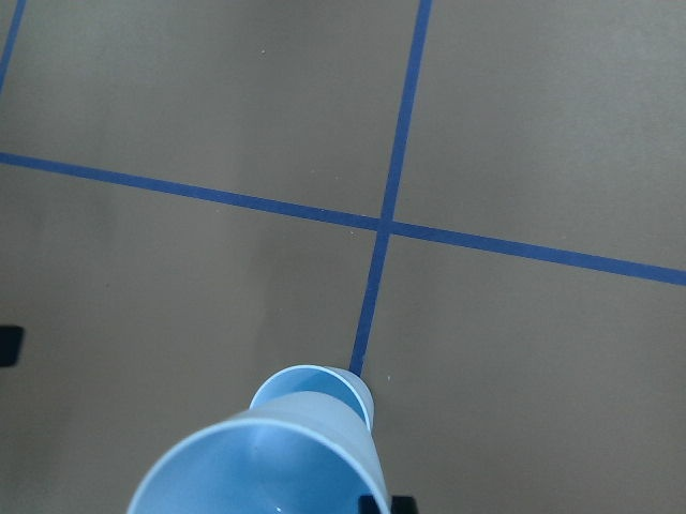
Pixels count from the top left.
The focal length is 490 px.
How much farther from the camera is the spot at (297, 20) than the spot at (422, 402) (centimeters)?
Around 5.7 cm deeper.
How much distance lies between the spot at (561, 39) and the spot at (297, 20), point to point (centimeters)?
Looks like 21.2 cm.
Measured from the camera, is the spot at (3, 290) farther than the spot at (492, 33)?
Yes
